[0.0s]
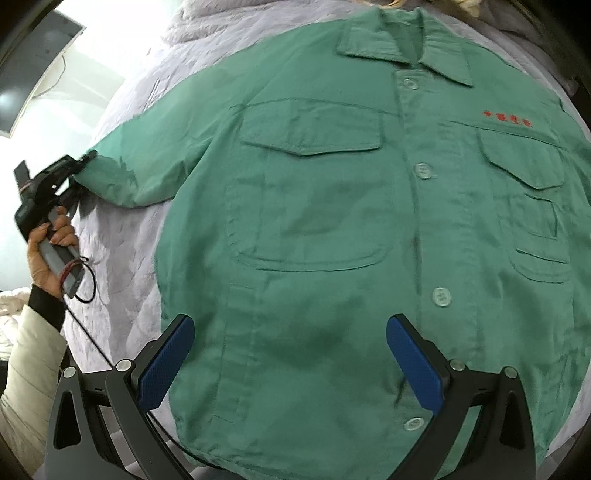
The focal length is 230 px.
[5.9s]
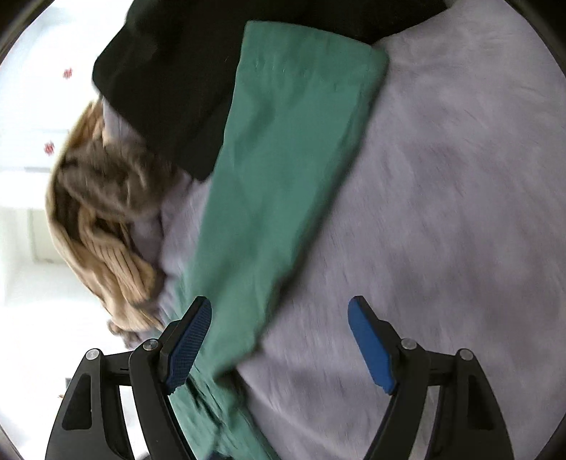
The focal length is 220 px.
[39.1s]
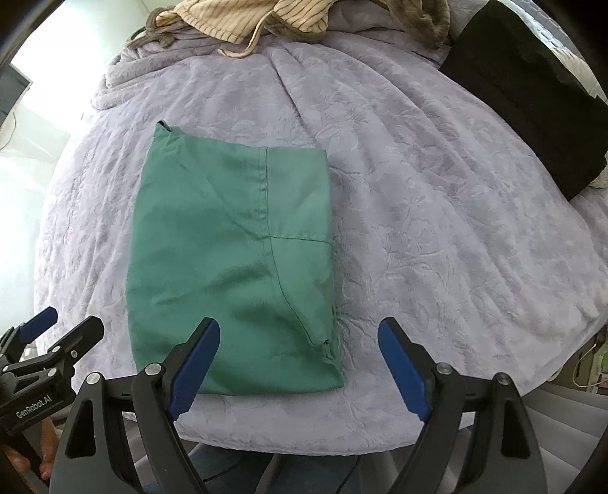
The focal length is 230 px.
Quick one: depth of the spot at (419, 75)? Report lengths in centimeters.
29.6
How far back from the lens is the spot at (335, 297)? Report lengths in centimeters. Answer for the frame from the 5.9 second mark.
14.1
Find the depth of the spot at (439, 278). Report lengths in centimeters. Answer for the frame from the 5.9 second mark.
9.6
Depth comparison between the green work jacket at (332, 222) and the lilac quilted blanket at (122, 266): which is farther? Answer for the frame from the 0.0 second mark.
lilac quilted blanket
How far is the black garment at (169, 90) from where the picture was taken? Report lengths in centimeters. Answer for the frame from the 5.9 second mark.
20.6
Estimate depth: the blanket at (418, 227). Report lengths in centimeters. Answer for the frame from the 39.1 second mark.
24.8
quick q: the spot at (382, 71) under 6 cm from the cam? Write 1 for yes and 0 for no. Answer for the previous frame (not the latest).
0
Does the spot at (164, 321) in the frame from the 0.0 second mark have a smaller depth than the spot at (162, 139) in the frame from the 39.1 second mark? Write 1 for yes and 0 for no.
1
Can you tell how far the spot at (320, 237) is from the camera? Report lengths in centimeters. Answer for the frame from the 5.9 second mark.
16.2
